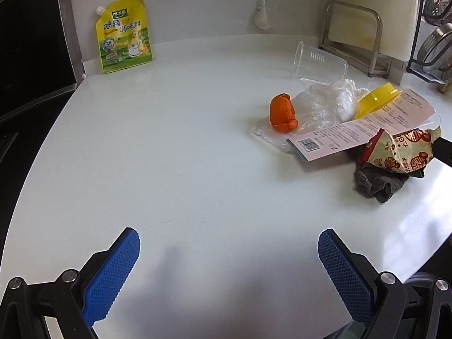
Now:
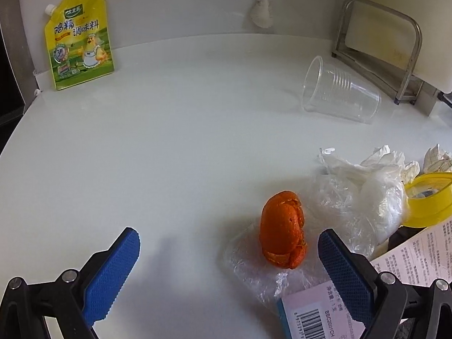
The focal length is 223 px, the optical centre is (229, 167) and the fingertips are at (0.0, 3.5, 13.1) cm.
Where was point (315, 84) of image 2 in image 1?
[300, 59]
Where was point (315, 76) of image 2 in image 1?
[299, 54]
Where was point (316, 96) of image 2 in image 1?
[302, 67]
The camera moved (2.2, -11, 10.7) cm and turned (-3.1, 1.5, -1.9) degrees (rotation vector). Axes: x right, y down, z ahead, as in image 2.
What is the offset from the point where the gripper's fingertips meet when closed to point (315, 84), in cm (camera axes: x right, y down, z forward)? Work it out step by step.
Match in image 1: (300, 59)
Lens distortion: too large to triangulate
Depth by eye ≈ 23.5 cm
Right of the camera ≈ 10.1 cm
Down from the camera ≈ -9.7 cm
Offset = (right, down, depth) - fingertips = (10.1, -9.7, 23.5) - (0.0, 3.5, 13.1) = (10.1, -13.2, 10.4) cm
Between the fingers? no
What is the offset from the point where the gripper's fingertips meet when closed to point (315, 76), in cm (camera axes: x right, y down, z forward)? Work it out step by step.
Match in image 1: (299, 54)
Lens distortion: too large to triangulate
Depth by eye ≈ 23.4 cm
Right of the camera ≈ 10.2 cm
Down from the camera ≈ -10.7 cm
Offset = (right, down, depth) - fingertips = (10.2, -10.7, 23.4) - (0.0, 3.5, 13.1) = (10.2, -14.2, 10.3) cm
Between the fingers? no
